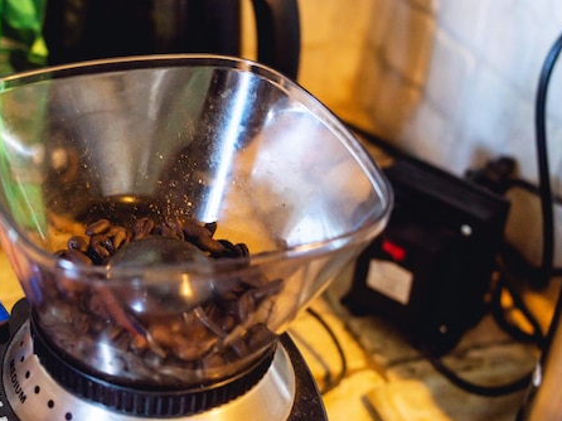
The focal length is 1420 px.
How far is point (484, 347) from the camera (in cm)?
79.2
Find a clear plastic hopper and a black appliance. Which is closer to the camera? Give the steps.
Clear plastic hopper: pixel (169, 207), depth ≈ 59.6 cm
Black appliance: pixel (431, 256), depth ≈ 74.5 cm
Compare the depths: 59.6 < 74.5
Answer: clear plastic hopper
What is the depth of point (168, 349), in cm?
51.1
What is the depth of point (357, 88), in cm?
100.7
